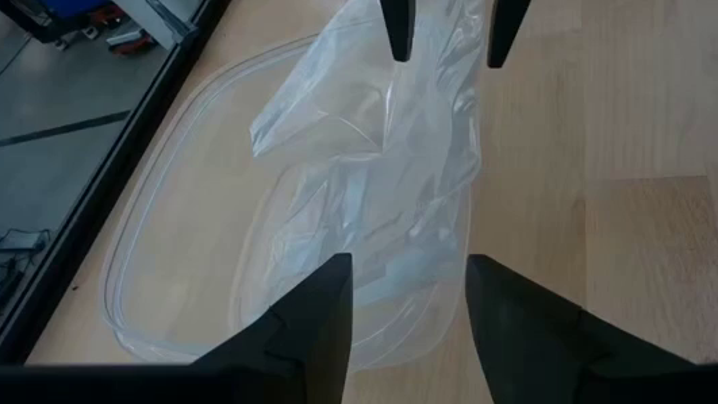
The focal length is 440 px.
Estimate, in the real 3D scene, the distance from point (139, 176) to point (336, 161).
19.8 cm
Does point (505, 160) lie farther from the camera than point (69, 96)? (Y/N)
N
Is point (139, 176) nearer to the camera than point (11, 124), or the other way round?
point (139, 176)
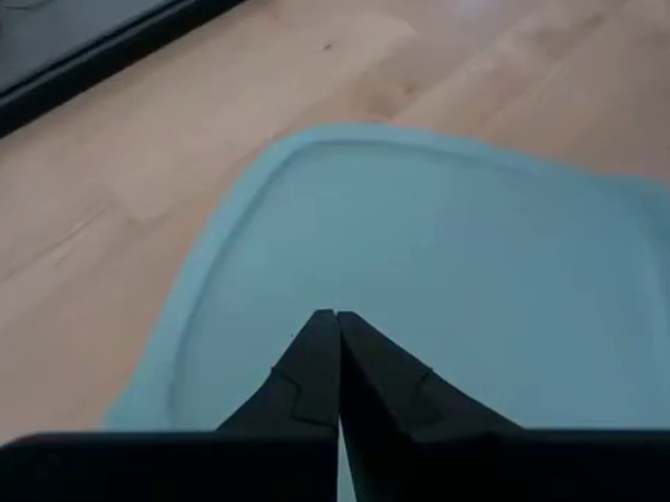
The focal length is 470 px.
Estimate, in the real 3D scene, the distance from the light-blue lid located at (454, 264) to point (259, 291).
10.0 cm
Is the light-blue lid located at (454, 264) nearer to the camera than point (499, 12), or the other way round?
the light-blue lid located at (454, 264)
